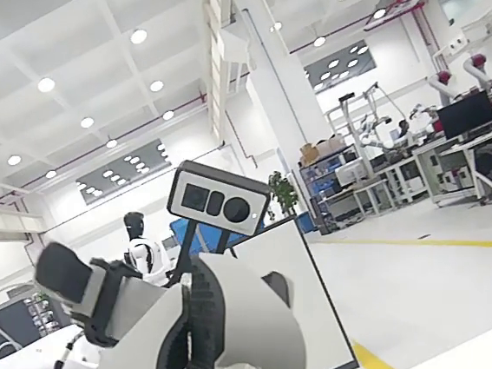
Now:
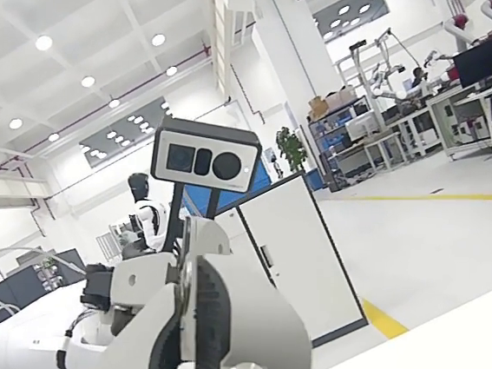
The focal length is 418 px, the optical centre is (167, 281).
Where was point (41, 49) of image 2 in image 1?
[43, 90]
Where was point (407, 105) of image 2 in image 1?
[394, 154]
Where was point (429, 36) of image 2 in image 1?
[414, 89]
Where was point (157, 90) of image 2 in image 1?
[154, 133]
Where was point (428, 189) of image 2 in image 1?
[415, 235]
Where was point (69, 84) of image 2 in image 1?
[69, 124]
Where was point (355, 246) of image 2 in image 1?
[345, 287]
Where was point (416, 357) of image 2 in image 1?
out of view
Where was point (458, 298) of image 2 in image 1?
[447, 341]
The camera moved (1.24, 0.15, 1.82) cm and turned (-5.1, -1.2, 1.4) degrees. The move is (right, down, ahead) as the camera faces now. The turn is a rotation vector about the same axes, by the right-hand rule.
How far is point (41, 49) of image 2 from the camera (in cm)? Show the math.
Match in image 1: (43, 90)
Lens distortion: too large to triangulate
Depth by eye ≈ 458.4 cm
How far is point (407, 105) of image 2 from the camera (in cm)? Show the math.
Match in image 1: (394, 154)
Lens distortion: small
With the camera's turn undone = (394, 154) rotated by (5.1, 1.2, -1.4) degrees = (409, 104)
Parallax in x = 409 - 407 = 2 px, too small to triangulate
Depth by eye ≈ 509.0 cm
